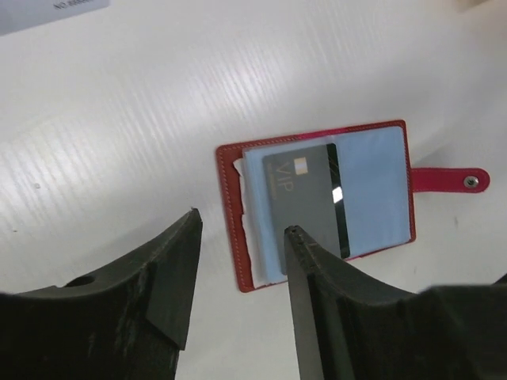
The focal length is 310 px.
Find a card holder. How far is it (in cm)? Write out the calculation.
Pixel: (379, 181)
Edges: (344, 128), (367, 253)
Apparent size = √((367 - 344)² + (253 - 128)²) = 127 px
Physical size ≈ 9.9 cm
Distance = focal length × physical size / apparent size = 310 × 9.9 / 127 = 24.2 cm
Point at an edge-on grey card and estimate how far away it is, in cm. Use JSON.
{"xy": [20, 15], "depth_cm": 16.2}
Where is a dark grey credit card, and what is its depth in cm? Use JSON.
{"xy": [303, 181], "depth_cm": 21.8}
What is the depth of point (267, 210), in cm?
21.2
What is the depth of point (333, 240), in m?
0.229
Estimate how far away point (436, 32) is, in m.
0.255
